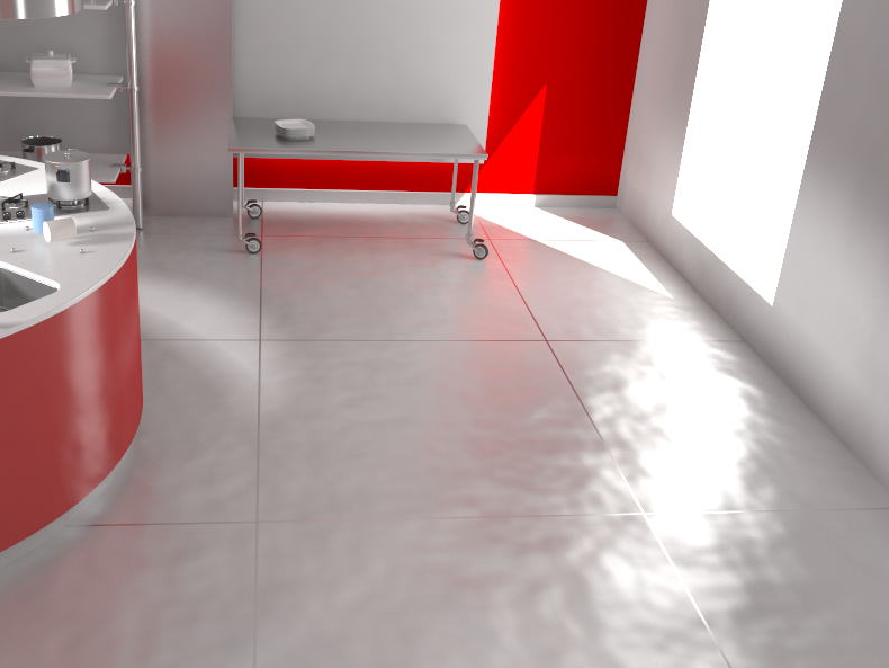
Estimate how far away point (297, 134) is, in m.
6.153
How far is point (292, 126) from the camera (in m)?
6.133
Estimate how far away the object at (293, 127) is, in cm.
614.7
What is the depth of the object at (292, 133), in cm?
615.9
